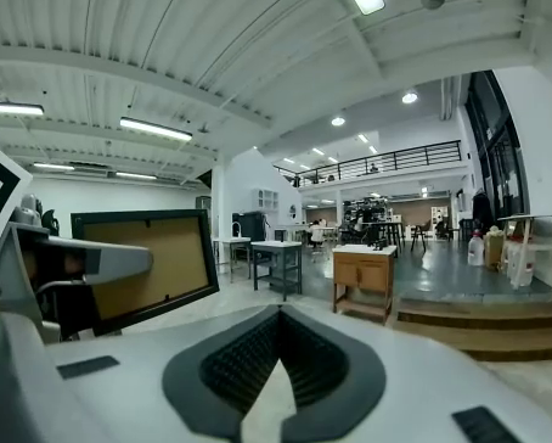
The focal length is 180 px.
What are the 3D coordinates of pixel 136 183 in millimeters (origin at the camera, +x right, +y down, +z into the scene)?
(-4089, -1084, 4591)

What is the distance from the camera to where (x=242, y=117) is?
260.1 centimetres

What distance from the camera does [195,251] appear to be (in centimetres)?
22.1

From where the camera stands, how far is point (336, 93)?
2105 mm

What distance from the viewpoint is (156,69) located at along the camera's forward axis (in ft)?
5.20

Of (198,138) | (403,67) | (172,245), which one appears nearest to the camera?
(172,245)

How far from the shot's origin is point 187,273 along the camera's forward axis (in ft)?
0.69

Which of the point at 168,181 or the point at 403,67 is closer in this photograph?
the point at 403,67

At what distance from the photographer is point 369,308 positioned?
1.78 meters

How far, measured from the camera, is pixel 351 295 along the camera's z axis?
83.57 inches

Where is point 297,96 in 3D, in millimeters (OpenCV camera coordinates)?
(313, -1851, 2387)

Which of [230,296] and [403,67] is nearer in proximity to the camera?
[403,67]

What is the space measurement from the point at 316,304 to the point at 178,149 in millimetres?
3910

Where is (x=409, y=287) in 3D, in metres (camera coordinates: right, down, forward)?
(1.595, 0.815, 1.867)

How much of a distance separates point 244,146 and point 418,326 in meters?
3.88

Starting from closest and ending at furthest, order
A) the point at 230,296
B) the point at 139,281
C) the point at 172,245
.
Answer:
the point at 139,281, the point at 172,245, the point at 230,296

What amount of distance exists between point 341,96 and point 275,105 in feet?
3.43

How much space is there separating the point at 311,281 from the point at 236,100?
2.94m

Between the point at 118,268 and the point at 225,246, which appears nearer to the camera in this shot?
the point at 118,268

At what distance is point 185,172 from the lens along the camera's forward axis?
4945 mm

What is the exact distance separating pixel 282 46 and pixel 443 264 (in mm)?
3960

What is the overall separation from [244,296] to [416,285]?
2.35m

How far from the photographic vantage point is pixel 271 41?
4.652ft
